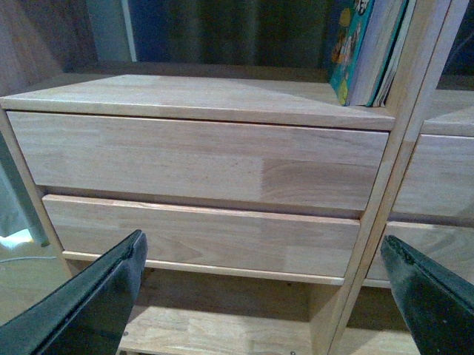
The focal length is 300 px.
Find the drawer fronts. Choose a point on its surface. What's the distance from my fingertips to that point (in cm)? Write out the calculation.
Where the fingertips would meet: pixel (262, 243), depth ≈ 10.2 cm
Drawer fronts: pixel (199, 158), depth ≈ 43.8 cm
Forward = object depth - fingertip depth = 43.8 - 10.2 = 33.6 cm
Right of the fingertips ≈ -6.3 cm
Down from the fingertips ≈ -5.5 cm
Distance = √(forward² + right² + down²) = √(33.6² + (-6.3)² + (-5.5)²) = 34.6 cm
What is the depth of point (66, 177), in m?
0.49
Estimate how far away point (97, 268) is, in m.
0.08
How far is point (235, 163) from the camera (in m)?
0.43
